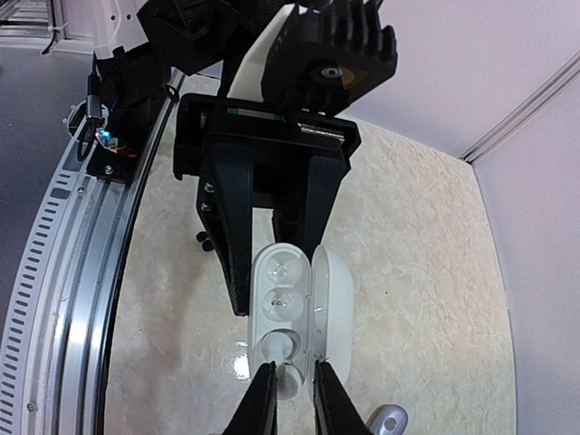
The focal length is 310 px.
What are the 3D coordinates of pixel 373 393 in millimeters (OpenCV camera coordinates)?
(111, 238, 360)

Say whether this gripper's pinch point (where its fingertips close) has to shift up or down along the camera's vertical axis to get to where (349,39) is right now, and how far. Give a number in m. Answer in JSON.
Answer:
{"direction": "up", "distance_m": 0.103}

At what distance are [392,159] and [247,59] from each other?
0.51 meters

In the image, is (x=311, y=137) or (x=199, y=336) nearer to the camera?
(x=311, y=137)

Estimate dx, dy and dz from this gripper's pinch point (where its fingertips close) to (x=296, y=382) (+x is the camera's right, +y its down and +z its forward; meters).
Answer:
(0.001, 0.011, 0.013)

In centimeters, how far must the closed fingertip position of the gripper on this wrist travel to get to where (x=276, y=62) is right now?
10.7

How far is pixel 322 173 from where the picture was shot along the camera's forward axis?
0.15 metres

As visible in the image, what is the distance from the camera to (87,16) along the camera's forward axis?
418 mm

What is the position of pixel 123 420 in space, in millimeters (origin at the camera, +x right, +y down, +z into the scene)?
(-180, 219, 248)

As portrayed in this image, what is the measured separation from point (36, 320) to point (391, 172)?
60.4 centimetres

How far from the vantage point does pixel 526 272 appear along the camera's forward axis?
0.52 metres

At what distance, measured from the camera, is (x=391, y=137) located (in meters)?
0.61

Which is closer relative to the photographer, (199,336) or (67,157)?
(199,336)

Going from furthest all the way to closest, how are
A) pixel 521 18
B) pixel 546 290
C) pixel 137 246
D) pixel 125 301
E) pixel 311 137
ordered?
pixel 546 290, pixel 521 18, pixel 137 246, pixel 125 301, pixel 311 137

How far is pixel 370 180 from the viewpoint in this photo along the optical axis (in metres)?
0.53

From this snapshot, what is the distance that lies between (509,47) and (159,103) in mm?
664

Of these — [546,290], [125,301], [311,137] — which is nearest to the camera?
[311,137]

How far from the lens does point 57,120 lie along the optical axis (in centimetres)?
36.4

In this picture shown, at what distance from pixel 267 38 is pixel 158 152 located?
1.134ft

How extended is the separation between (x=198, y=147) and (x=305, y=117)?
0.06 metres

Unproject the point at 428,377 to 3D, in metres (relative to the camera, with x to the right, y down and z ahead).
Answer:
(0.209, 0.245, 0.397)

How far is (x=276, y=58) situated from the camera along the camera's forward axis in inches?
3.87

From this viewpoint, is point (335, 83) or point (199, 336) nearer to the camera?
point (335, 83)

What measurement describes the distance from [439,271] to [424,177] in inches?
8.07

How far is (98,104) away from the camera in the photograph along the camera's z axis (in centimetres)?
27.4

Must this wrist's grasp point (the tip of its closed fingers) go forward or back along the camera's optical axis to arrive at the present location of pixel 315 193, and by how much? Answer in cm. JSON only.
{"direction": "forward", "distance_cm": 5.2}

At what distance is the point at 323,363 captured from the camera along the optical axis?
0.287 ft
